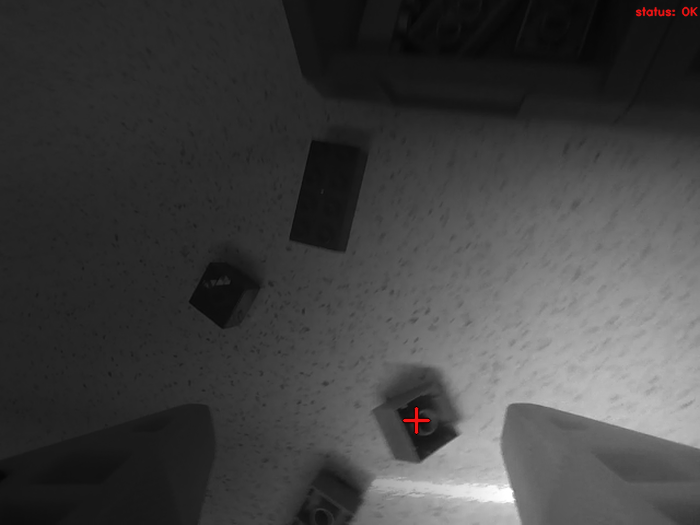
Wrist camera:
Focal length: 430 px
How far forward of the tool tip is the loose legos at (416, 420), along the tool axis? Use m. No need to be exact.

0.11 metres

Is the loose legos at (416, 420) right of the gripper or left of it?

right

